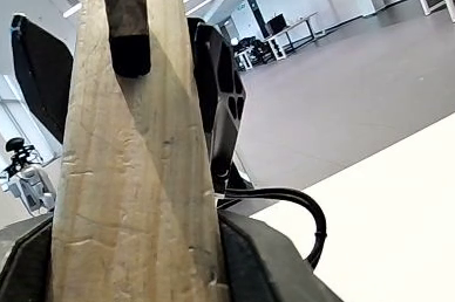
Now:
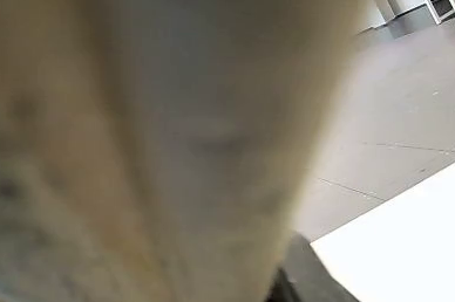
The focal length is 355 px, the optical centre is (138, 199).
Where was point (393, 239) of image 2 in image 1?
[408, 170]
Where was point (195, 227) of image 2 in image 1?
out of view
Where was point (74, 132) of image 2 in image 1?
out of view
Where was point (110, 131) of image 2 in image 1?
out of view
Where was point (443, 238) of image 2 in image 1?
out of view
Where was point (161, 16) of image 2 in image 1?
out of view
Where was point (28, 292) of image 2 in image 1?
out of view
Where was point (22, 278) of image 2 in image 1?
out of view
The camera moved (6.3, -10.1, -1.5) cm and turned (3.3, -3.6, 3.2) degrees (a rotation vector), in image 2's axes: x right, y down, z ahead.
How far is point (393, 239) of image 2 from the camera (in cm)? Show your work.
Same point in image 1: (408, 170)
Lens distortion: small
With the camera's turn undone = (408, 170) rotated by (-3.3, 3.6, -3.2) degrees = (442, 173)
Disparity in y = 173 - 239 = -66 px
Pixels from centre = 173 - 199 = -26 px
Depth = (focal length * move down - pixels from centre * move ahead) / disparity = (355 * (-10.1) - (-26) * (-1.5)) / (-66) = (-3585.5 - 39) / (-66) = -3624.5 / (-66) = 54.9 cm
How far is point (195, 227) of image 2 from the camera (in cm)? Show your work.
Same point in image 1: out of view, so can't triangulate
Estimated depth ~ 4.7 cm
